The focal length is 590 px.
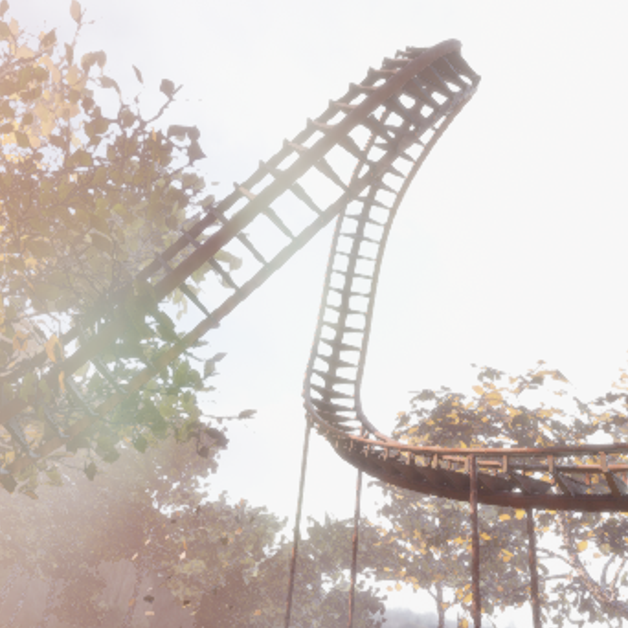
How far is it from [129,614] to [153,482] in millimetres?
14337

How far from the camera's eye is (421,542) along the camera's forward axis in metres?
69.6

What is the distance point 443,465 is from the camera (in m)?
73.4

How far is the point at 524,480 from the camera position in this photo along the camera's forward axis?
43.1 ft

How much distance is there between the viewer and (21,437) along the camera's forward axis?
542 inches

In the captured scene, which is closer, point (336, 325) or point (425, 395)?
point (336, 325)

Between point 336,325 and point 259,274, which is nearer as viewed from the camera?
point 259,274

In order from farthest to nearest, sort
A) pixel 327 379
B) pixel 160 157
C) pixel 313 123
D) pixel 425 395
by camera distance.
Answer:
1. pixel 425 395
2. pixel 327 379
3. pixel 160 157
4. pixel 313 123

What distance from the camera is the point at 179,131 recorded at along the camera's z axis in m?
17.5

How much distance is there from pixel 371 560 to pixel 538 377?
35888 mm

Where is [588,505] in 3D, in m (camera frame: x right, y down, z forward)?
(5.64, 3.98, 12.37)

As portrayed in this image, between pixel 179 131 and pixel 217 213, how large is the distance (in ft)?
15.5

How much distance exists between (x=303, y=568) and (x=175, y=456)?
2044 centimetres

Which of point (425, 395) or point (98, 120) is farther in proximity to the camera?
point (425, 395)

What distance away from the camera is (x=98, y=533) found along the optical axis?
65399 millimetres

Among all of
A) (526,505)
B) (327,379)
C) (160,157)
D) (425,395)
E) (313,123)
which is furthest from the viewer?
(425,395)

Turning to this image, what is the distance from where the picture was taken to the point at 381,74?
15989 mm

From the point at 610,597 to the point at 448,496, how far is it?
40.4 m

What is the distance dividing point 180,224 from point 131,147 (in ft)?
11.6

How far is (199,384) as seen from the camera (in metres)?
15.8

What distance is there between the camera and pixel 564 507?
1266 cm

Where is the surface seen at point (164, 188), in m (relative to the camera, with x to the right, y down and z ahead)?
(-4.74, -3.93, 18.28)

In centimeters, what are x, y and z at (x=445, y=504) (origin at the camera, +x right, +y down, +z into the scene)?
(1747, 2568, 7966)
